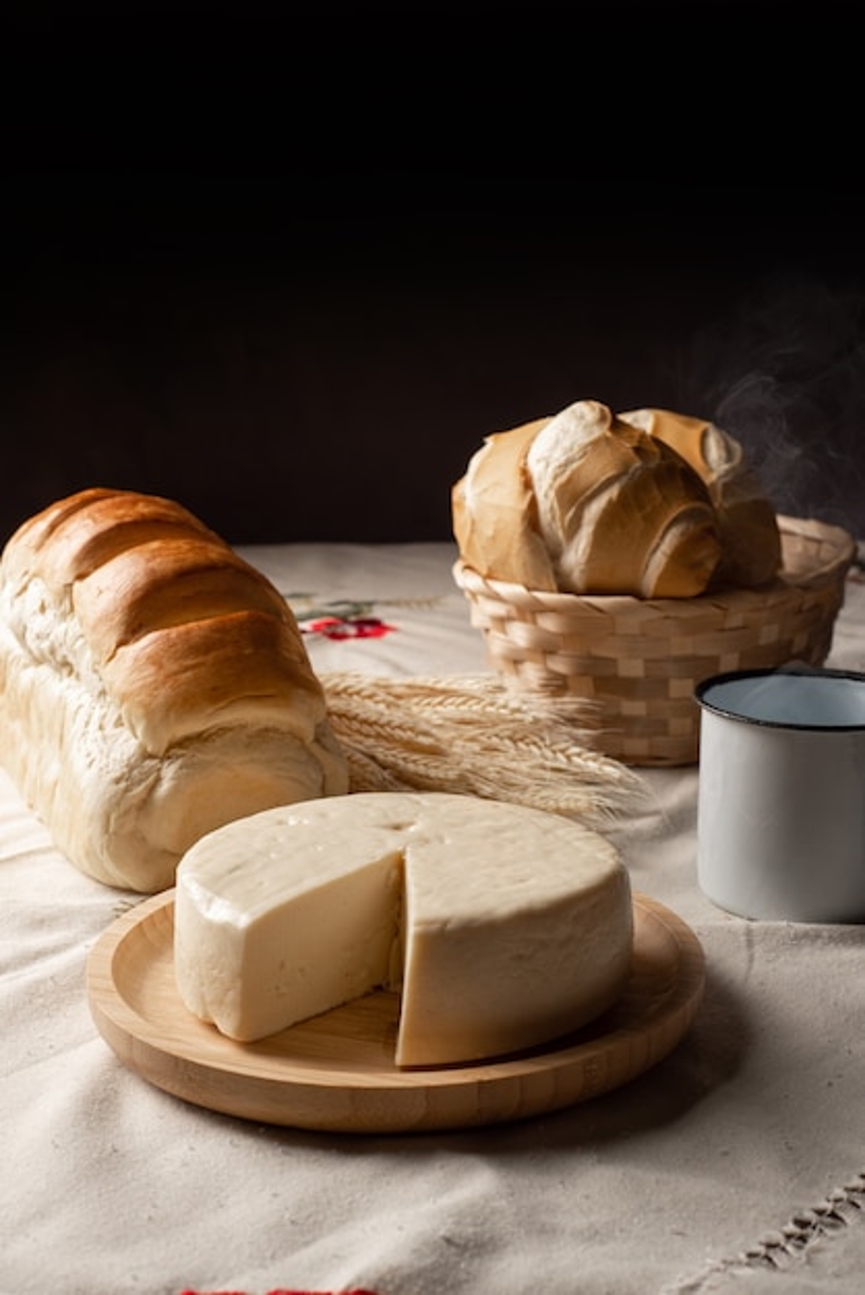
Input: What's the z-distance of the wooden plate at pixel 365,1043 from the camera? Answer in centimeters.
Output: about 79.8 centimeters
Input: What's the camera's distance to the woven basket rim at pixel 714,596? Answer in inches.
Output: about 41.1 inches
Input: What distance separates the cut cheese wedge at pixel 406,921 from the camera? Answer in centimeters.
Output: about 81.6 centimeters
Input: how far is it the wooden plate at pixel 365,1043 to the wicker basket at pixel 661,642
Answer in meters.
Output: about 0.288 meters
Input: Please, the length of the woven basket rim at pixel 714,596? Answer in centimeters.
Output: about 18.1 centimeters
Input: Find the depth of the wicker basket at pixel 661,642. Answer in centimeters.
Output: about 102.5 centimeters
